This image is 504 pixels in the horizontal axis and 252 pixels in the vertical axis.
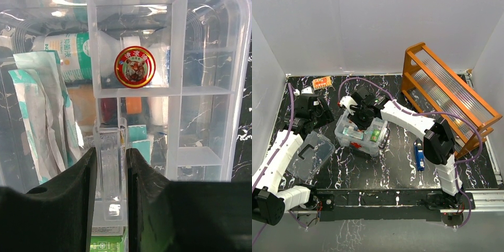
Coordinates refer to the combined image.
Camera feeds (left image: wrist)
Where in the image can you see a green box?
[108,244]

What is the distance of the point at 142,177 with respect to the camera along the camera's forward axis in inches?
3.47

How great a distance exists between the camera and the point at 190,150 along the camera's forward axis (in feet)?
0.51

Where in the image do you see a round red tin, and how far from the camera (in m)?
(135, 66), 0.127 m

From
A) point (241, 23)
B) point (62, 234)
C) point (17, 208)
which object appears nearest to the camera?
point (17, 208)

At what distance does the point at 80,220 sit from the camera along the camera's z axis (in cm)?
7.5

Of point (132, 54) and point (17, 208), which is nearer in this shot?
point (17, 208)

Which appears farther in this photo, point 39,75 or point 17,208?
point 39,75

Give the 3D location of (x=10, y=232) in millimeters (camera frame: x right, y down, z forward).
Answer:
(-20, 18, 34)

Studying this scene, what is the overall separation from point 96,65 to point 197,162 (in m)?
0.10

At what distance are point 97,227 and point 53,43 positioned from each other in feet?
0.53

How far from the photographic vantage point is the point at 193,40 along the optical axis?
22.4 centimetres

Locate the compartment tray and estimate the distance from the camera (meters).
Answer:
[176, 92], 0.131 meters

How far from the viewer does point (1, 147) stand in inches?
5.43

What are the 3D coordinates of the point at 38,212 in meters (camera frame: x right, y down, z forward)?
(-0.019, 0.019, 0.045)

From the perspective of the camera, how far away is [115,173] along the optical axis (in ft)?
0.50

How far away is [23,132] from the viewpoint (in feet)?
0.50

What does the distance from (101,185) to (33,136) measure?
0.195 ft

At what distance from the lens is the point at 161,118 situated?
0.21 metres

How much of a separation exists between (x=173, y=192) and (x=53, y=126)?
0.371 ft
